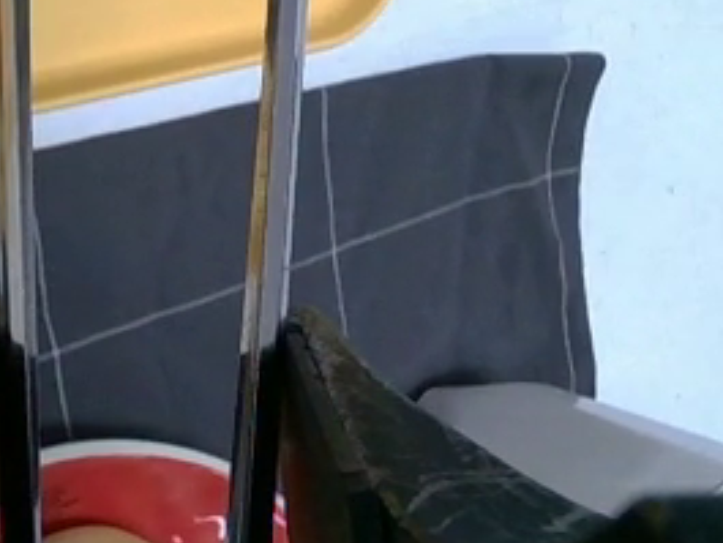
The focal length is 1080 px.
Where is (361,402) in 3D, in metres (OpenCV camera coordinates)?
(0.000, 0.013, 0.108)

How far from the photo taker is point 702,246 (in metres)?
0.466

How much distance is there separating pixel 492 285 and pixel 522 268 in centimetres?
1.5

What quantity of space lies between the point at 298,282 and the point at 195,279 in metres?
0.038

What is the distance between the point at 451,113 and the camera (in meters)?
0.358

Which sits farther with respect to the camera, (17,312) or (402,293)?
(402,293)

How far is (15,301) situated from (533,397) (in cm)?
24.1

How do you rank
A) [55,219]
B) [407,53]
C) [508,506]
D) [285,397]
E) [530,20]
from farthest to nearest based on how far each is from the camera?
[530,20], [407,53], [55,219], [285,397], [508,506]

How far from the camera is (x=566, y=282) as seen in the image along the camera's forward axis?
1.347 ft

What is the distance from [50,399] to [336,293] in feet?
0.328

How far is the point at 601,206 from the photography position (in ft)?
1.379

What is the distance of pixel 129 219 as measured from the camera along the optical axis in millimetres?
290

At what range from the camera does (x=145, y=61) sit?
28.3 centimetres

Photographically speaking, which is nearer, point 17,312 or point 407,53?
point 17,312

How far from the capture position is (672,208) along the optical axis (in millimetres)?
448

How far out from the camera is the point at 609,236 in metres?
0.428

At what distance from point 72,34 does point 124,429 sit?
11.3 centimetres

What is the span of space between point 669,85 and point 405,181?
137mm

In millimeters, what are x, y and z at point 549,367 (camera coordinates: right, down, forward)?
(67, 34, 411)

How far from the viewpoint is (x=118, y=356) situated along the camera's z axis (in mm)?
297

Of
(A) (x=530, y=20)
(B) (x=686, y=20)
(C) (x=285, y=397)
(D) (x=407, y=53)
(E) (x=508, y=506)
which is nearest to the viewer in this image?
(E) (x=508, y=506)

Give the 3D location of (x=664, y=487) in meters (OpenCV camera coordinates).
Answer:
(0.077, 0.056, 0.299)

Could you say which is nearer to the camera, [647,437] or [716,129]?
[647,437]
